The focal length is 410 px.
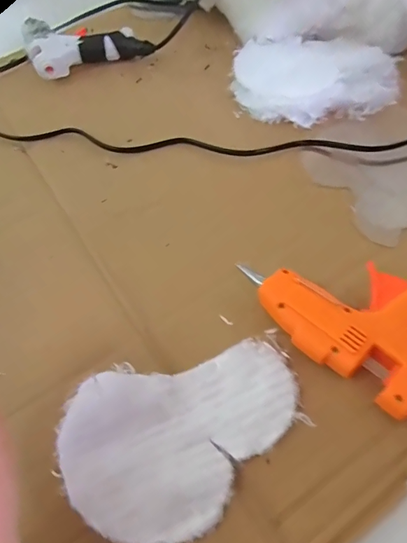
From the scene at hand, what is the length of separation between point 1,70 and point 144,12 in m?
0.19

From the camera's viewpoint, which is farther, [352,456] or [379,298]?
[379,298]

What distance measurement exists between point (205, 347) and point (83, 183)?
0.624 feet

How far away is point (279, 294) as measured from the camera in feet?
0.88

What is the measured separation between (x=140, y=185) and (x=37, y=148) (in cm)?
11.4

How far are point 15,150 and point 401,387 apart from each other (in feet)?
1.23

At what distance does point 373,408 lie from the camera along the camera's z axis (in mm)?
247

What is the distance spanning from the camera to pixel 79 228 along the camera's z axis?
0.34m

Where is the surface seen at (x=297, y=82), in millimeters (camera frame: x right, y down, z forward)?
(88, -176, 386)

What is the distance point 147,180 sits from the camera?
363mm

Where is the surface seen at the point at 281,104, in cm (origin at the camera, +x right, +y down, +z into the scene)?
(7.1, -15.2, 37.5)

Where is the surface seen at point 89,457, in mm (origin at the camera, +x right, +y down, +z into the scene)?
(-65, 105, 236)

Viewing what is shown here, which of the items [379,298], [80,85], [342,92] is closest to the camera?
[379,298]

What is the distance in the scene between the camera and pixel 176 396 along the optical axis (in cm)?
25.4

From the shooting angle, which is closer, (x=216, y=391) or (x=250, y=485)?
(x=250, y=485)

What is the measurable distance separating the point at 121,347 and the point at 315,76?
0.30m

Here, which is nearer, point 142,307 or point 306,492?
point 306,492

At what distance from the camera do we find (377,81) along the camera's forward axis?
0.37 meters

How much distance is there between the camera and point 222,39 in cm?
45.7

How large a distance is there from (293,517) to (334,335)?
10.1cm

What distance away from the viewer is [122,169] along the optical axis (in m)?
0.37

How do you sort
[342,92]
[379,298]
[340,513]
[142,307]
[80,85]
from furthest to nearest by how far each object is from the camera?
1. [80,85]
2. [342,92]
3. [142,307]
4. [379,298]
5. [340,513]

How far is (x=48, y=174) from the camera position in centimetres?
37.4
